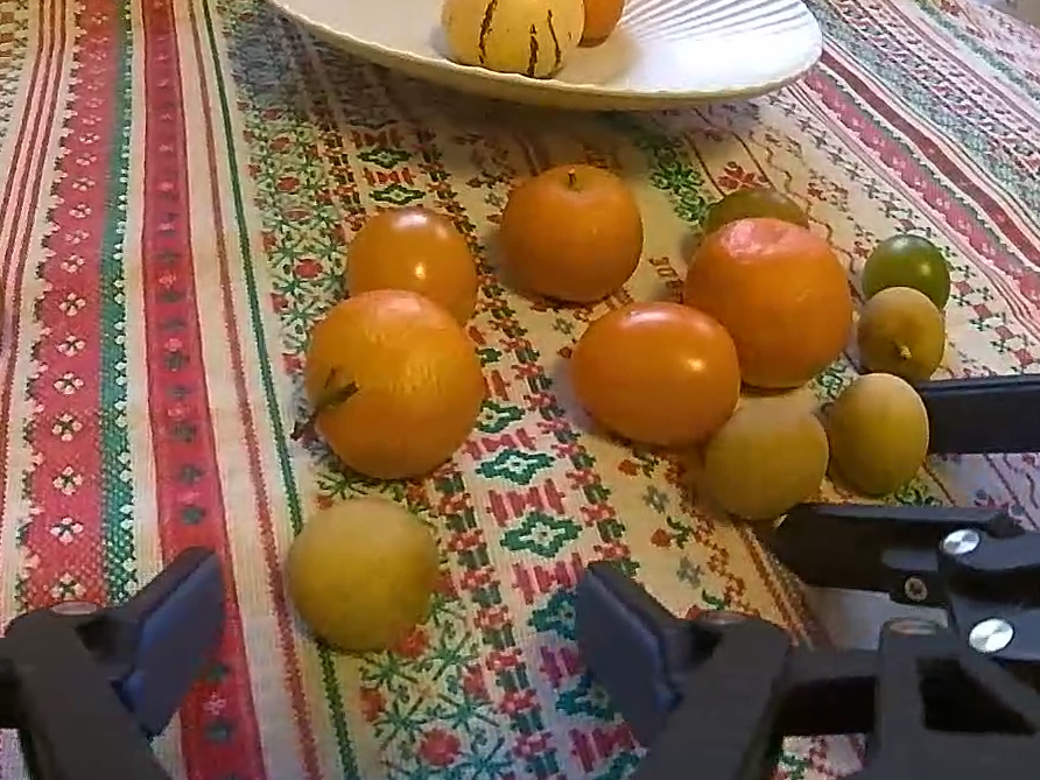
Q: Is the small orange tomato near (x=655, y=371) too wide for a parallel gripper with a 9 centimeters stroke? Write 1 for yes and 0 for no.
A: 0
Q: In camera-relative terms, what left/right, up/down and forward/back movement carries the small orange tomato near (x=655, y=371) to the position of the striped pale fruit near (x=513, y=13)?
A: 1.5 centimeters to the left, then 12.3 centimeters up, then 10.0 centimeters forward
